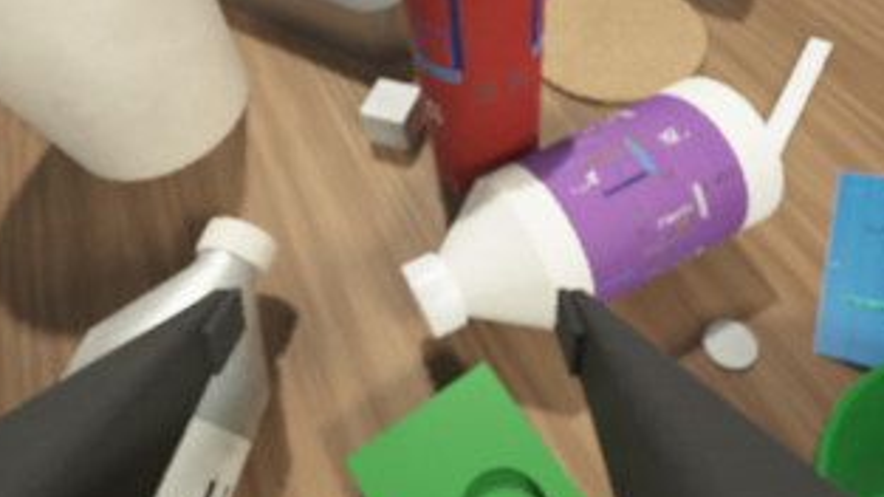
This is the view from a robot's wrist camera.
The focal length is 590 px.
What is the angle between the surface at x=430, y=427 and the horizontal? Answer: 0°.
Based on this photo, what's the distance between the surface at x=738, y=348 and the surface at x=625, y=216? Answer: 81 millimetres.
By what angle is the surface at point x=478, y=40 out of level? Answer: 90°.
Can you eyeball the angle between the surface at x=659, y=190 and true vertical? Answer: 60°.
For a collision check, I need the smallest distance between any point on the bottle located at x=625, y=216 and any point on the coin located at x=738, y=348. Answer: 29 millimetres.
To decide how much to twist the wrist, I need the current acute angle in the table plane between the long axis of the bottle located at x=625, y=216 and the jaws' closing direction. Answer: 27°.
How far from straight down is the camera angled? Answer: 29°.
